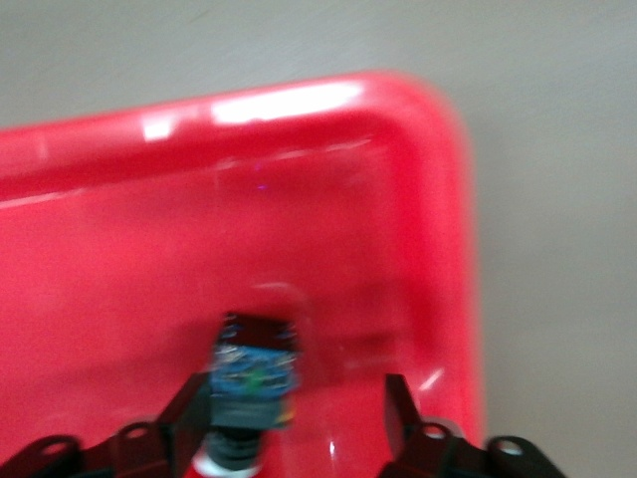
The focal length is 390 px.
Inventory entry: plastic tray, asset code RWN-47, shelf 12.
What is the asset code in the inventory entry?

The asset code is RWN-47.

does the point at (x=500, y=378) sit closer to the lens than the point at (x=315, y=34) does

no

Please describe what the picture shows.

A robot gripper's two black fingers reach over a red plastic tray on a grey surface, with a small dark object with a blue patterned label near the left finger.

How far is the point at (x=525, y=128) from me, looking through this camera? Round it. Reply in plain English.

Roughly 17 cm from the viewpoint.

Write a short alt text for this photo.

A blurry view of black gripper fingers and a small item with a blue label over a shiny tray.

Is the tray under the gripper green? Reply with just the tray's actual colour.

Red

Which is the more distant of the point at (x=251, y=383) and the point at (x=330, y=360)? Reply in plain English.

The point at (x=330, y=360) is the more distant one.

